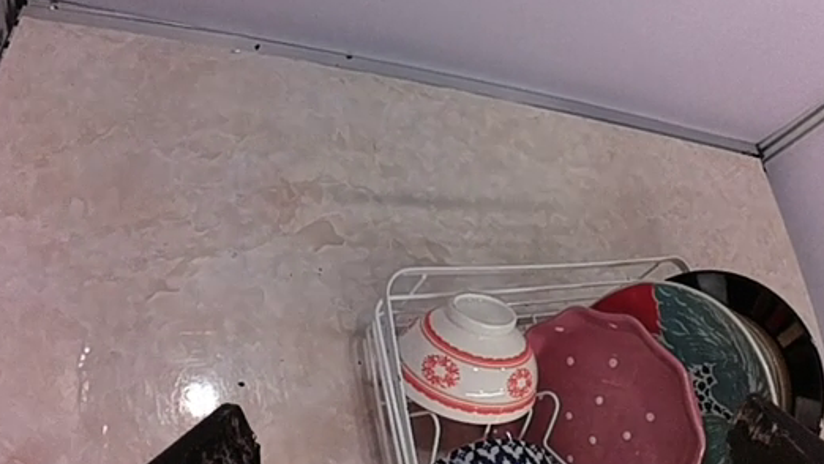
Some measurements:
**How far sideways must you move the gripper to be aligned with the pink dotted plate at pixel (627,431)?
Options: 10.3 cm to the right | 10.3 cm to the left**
10.3 cm to the right

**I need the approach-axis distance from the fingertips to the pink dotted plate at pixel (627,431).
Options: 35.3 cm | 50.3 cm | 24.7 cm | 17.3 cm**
17.3 cm

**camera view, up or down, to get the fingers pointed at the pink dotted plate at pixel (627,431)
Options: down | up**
down

